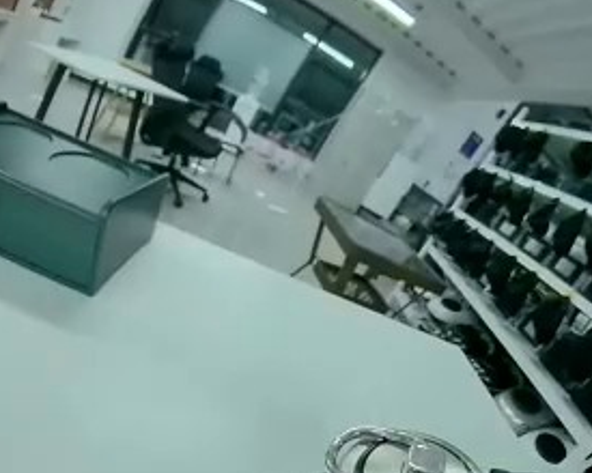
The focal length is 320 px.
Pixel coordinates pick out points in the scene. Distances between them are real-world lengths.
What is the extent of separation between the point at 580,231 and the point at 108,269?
183.1 cm

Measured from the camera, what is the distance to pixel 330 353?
357 millimetres

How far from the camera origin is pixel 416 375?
386 mm

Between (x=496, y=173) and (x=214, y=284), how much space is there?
2345 mm

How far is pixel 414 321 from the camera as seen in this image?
207.7cm

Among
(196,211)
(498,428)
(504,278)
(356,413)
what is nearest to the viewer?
(356,413)

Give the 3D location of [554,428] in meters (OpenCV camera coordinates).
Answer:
(1.200, 0.900, 1.034)

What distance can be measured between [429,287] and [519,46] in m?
3.180

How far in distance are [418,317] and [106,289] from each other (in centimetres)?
214.1

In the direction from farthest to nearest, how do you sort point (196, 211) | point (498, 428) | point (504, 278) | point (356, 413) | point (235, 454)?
point (196, 211), point (504, 278), point (498, 428), point (356, 413), point (235, 454)

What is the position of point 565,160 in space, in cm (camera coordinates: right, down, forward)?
(175.6, -63.6, 176.0)

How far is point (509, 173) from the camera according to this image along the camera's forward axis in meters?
1.983

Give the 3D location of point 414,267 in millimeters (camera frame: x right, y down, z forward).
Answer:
(560, 138, 1493)

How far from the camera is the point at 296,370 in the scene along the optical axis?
1.011ft

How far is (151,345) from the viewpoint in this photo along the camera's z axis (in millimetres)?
263

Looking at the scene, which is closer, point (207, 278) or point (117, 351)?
point (117, 351)

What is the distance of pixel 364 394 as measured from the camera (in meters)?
0.313

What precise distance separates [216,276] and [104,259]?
13.9 centimetres

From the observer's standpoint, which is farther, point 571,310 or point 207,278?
point 571,310

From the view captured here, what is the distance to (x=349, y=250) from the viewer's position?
1371mm

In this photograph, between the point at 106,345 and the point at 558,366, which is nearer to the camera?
the point at 106,345

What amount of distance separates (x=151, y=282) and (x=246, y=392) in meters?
0.151

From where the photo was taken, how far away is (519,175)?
1873 millimetres
